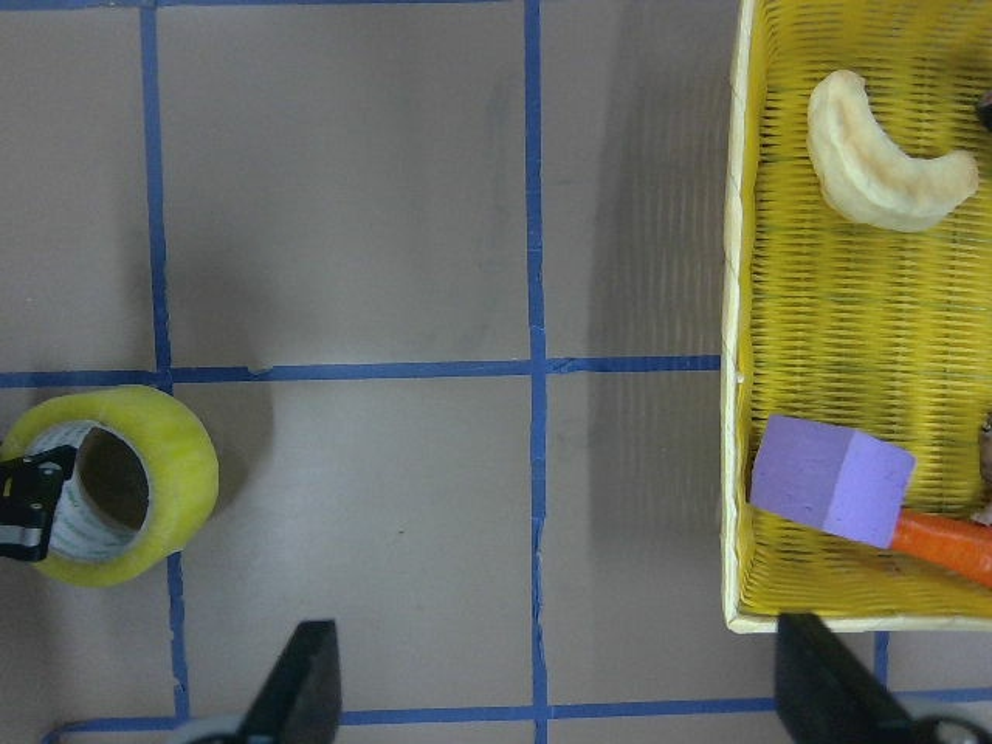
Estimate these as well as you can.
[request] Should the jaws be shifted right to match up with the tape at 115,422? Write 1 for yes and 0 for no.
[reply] 0
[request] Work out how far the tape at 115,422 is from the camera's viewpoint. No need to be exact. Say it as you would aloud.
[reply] sixteen inches
